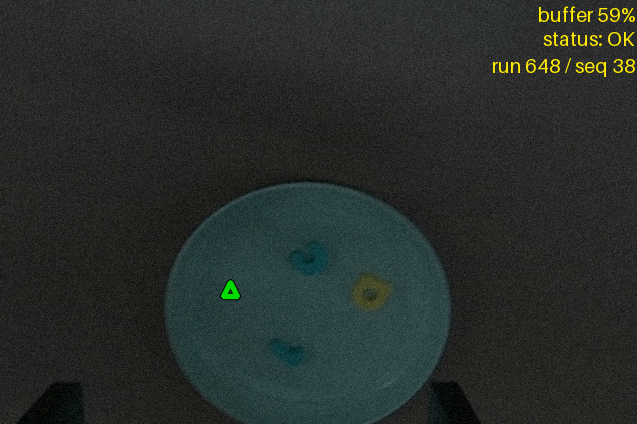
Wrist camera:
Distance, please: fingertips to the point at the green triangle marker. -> 26.6 cm
